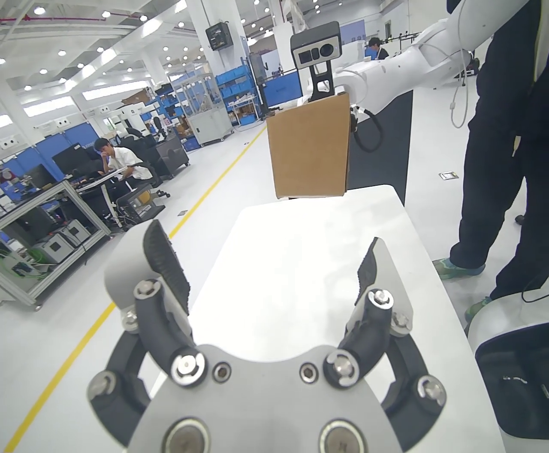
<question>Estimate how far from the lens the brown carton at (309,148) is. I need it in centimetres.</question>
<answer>~20.1 centimetres</answer>
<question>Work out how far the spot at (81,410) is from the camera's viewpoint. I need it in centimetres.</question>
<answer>~105.6 centimetres</answer>
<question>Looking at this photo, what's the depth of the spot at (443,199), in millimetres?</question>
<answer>~1536 millimetres</answer>
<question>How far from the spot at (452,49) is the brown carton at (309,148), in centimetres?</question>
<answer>~50.8 centimetres</answer>
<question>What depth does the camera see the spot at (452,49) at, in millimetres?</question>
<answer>~390 millimetres</answer>
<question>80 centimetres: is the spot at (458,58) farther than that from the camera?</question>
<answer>No</answer>
